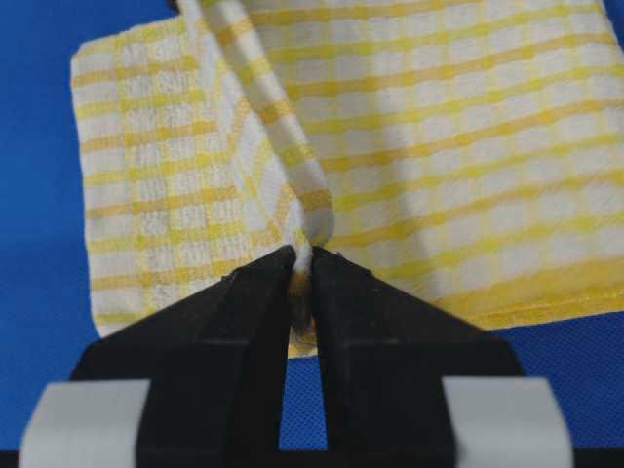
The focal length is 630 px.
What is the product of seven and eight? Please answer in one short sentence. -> The product of seven and eight is fifty-six.
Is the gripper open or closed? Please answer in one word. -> Closed
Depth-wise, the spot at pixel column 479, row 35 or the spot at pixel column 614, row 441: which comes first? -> The spot at pixel column 614, row 441
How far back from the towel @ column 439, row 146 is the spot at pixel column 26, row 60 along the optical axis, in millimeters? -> 42 millimeters
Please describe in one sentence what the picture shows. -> A dark gripper with light grey parts holds a gathered portion of a yellow-and-white striped cloth above a blue surface.
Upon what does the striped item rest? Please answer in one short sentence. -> The striped cloth rests on a blue surface.
